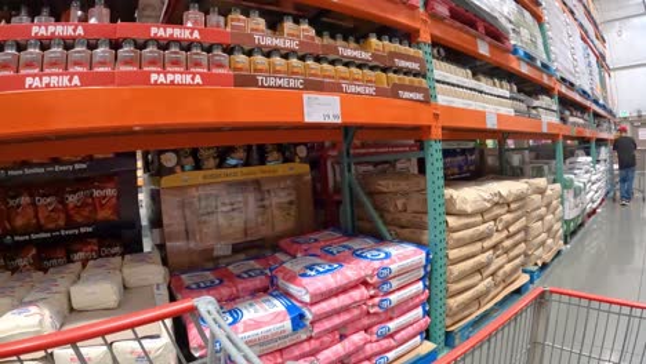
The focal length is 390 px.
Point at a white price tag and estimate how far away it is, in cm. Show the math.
Pixel: (322, 109)
Endpoints: (302, 105), (340, 112)
Size in the image = sqrt((340 - 302)^2 + (112 - 105)^2) = 39 px
Physical size: about 15.1 cm
Distance = focal length * physical size / size in the image = 390 * 15.1 / 39 = 151.0 cm
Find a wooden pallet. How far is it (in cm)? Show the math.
Pixel: (487, 312)
Endpoints: (446, 344), (529, 280)
Size in the image = sqrt((529 - 446)^2 + (344 - 280)^2) = 105 px
Physical size: about 68.6 cm
Distance = focal length * physical size / size in the image = 390 * 68.6 / 105 = 254.8 cm
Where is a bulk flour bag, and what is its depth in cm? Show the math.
Pixel: (388, 259)
Endpoints: (343, 262), (429, 255)
Size in the image = sqrt((429 - 343)^2 + (262 - 255)^2) = 86 px
Physical size: about 41.7 cm
Distance = focal length * physical size / size in the image = 390 * 41.7 / 86 = 189.1 cm
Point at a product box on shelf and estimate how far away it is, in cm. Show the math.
Pixel: (232, 210)
Endpoints: (164, 228), (311, 189)
Size in the image = sqrt((311 - 164)^2 + (228 - 189)^2) = 152 px
Physical size: about 84.5 cm
Distance = focal length * physical size / size in the image = 390 * 84.5 / 152 = 216.8 cm
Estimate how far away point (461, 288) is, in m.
2.197
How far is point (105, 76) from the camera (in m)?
1.200
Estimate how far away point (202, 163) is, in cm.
210.0
